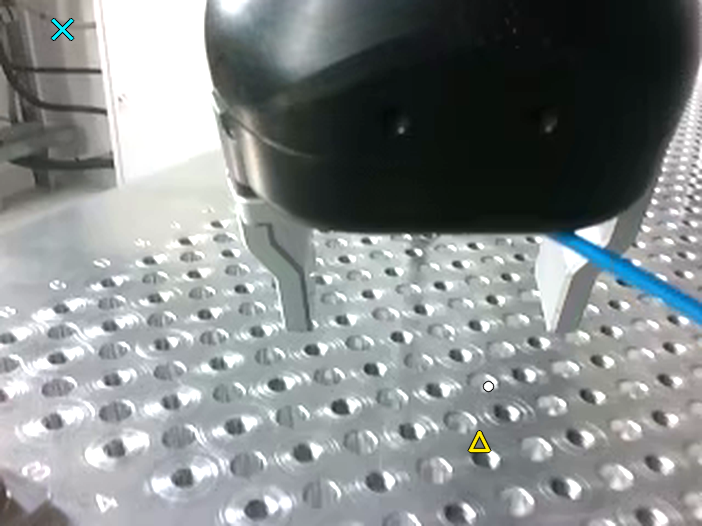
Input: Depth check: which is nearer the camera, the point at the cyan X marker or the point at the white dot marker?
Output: the point at the white dot marker
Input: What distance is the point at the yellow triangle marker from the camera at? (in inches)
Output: approx. 6.7 inches
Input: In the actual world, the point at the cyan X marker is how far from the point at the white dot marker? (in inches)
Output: approx. 76.6 inches
